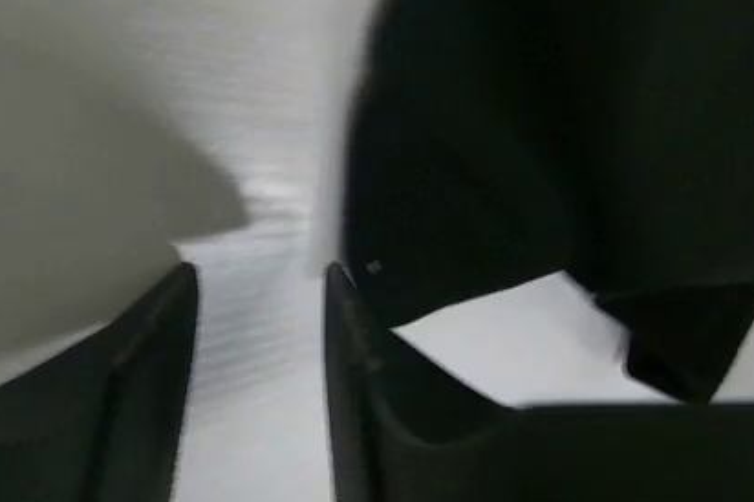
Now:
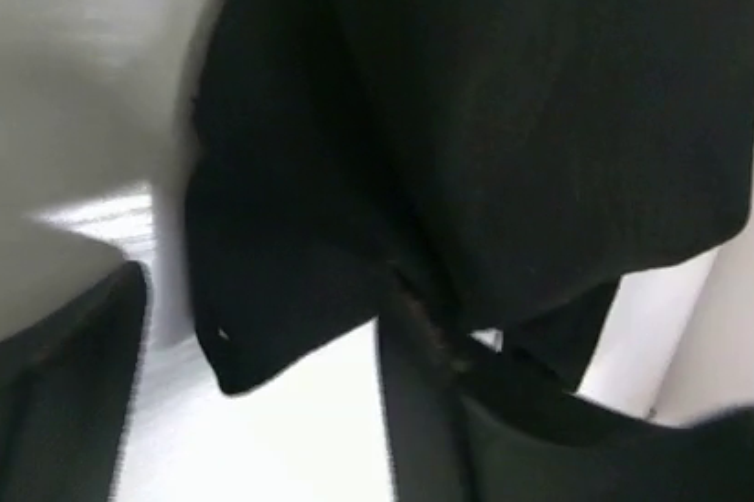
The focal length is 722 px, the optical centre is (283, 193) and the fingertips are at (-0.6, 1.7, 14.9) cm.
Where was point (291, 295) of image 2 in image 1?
[445, 236]
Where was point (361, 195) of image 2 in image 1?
[525, 143]
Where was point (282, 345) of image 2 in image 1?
[428, 290]
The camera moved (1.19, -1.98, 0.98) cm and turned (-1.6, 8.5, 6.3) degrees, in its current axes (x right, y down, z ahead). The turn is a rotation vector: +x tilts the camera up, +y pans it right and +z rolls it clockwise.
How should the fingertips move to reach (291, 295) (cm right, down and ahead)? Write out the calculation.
In image 1: (445, 236)
Lens distortion: small
Corrected for the turn = (445, 236) rotated by (1.6, -8.5, -6.3) degrees = (338, 203)
Shift in y = 203 - 295 = -92 px
Pixels from centre = 203 - 193 = 10 px
Depth = (focal length * move down - pixels from centre * move ahead) / shift = (722 * (-1.98) - 10 * 0.98) / (-92) = (-1429.56 - 9.8) / (-92) = -1439.36 / (-92) = 15.6 cm
Right of the camera = (x - centre x) * depth / focal length = (291 - 283) * 15.6 / 722 = 0.2 cm
Down from the camera = (y - centre y) * depth / focal length = (295 - 193) * 15.6 / 722 = 2.2 cm
Offset = (right, down, depth) - fingertips = (0.2, 2.2, 15.6) - (-0.6, 1.7, 14.9) = (0.8, 0.5, 0.7) cm
Between the fingers? yes
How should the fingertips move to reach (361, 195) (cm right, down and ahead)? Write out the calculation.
In image 1: (525, 143)
Lens distortion: small
Corrected for the turn = (525, 143) rotated by (1.6, -8.5, -6.3) degrees = (404, 105)
Shift in y = 105 - 195 = -90 px
Pixels from centre = 105 - 193 = -88 px
Depth = (focal length * move down - pixels from centre * move ahead) / shift = (722 * (-1.98) - (-88) * 0.98) / (-90) = (-1429.56 - (-86.24)) / (-90) = -1343.32 / (-90) = 14.9 cm
Right of the camera = (x - centre x) * depth / focal length = (361 - 283) * 14.9 / 722 = 1.6 cm
Down from the camera = (y - centre y) * depth / focal length = (195 - 193) * 14.9 / 722 = 0.0 cm
Offset = (right, down, depth) - fingertips = (1.6, 0.0, 14.9) - (-0.6, 1.7, 14.9) = (2.2, -1.7, 0.0) cm
Between the fingers? maybe
